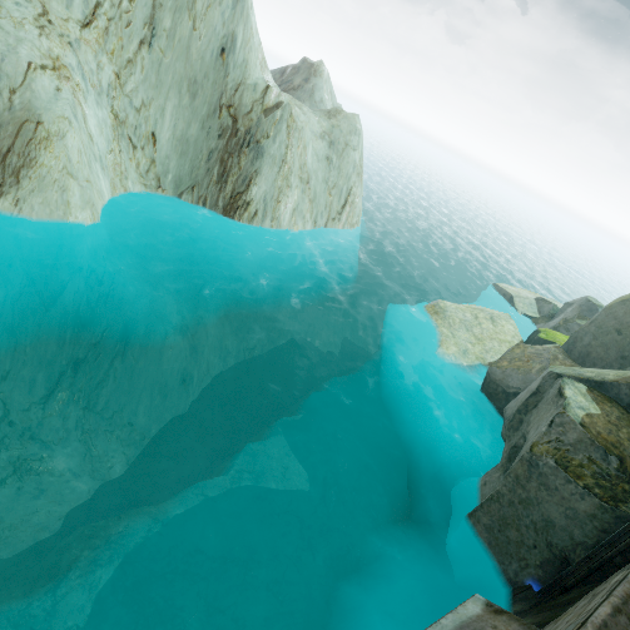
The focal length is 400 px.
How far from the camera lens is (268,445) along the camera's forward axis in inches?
598

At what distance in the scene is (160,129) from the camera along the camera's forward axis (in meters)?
18.3

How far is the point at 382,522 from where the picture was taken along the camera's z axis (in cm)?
1466

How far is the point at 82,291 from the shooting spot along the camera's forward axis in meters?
15.5

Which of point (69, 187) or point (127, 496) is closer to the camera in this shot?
point (69, 187)

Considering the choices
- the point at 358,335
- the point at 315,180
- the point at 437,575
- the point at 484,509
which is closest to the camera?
the point at 484,509

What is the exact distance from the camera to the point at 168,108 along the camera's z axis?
59.2 ft

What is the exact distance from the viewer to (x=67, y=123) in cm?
1356

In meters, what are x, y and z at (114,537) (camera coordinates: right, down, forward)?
(-5.28, 5.87, 11.28)

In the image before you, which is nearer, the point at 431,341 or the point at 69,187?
the point at 69,187

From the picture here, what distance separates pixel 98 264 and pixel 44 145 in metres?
4.31

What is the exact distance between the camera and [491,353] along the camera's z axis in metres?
19.9

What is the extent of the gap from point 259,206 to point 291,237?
2994mm

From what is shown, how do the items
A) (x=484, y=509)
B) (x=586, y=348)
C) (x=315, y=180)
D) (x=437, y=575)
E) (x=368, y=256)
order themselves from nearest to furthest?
1. (x=484, y=509)
2. (x=437, y=575)
3. (x=586, y=348)
4. (x=315, y=180)
5. (x=368, y=256)

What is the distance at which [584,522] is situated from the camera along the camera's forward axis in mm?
8795

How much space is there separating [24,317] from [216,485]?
893 cm

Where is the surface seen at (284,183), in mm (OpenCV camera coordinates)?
(-1570, -7097, 21150)

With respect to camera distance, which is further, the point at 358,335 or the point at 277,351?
the point at 358,335

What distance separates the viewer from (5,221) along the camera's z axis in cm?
1347

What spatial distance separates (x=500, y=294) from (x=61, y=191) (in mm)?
28094

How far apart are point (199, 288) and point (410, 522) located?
1382 cm

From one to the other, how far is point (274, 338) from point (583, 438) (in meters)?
17.1

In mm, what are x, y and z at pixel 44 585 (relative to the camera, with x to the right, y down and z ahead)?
(-6391, 6378, 10244)
